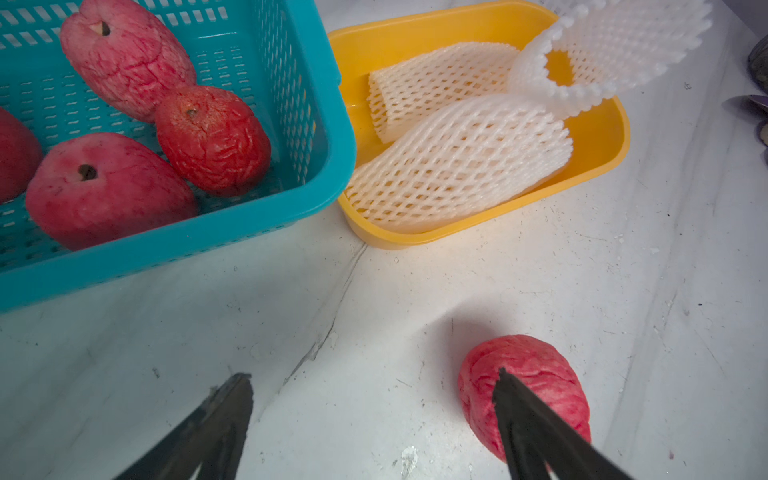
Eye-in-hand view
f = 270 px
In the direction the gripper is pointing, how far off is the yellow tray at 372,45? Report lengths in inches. 7.7 inches
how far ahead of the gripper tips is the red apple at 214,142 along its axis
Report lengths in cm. 11.3 centimetres
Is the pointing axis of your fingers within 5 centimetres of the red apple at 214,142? no
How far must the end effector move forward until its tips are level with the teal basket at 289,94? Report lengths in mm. 140 millimetres
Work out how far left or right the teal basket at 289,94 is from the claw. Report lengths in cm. left 5.9 centimetres
